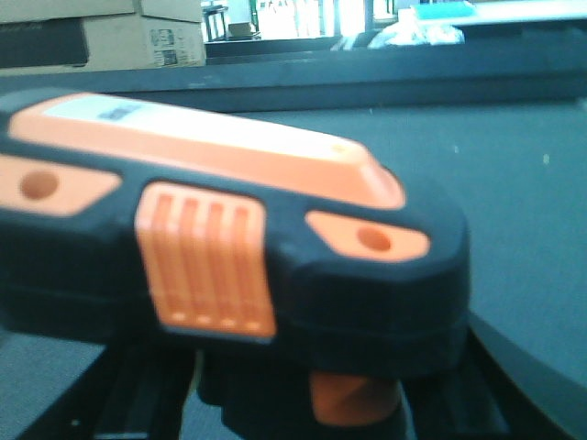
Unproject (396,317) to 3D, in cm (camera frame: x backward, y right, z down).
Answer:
(-6.8, 1.5, 1.7)

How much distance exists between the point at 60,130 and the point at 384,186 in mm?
56

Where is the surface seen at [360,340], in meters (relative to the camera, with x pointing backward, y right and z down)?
(-0.070, 0.010, 0.021)

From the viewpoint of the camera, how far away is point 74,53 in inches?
31.49

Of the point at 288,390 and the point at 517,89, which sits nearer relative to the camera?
the point at 288,390

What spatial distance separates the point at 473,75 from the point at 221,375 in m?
0.675

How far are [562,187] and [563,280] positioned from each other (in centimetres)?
15.7

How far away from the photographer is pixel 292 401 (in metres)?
0.093

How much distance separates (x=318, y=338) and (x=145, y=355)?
0.125 ft

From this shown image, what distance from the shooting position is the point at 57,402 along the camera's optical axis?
79mm

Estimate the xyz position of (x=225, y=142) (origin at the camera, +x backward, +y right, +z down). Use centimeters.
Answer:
(-8.0, -1.2, -1.1)

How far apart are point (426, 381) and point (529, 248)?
0.318 m

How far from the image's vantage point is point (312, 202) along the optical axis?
0.241ft

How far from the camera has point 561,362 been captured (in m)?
0.267

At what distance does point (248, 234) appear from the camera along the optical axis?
0.067 meters

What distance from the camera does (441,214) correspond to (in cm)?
7.8

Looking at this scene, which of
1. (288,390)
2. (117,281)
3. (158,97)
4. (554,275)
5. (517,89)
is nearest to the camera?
(117,281)

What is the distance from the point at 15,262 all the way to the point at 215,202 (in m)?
0.030

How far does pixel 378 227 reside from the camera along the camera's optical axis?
7.2 cm

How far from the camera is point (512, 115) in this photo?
64.3cm

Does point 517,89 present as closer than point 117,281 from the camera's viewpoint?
No

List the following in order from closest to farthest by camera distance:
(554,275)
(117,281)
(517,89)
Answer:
(117,281)
(554,275)
(517,89)

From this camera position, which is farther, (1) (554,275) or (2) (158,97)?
(2) (158,97)
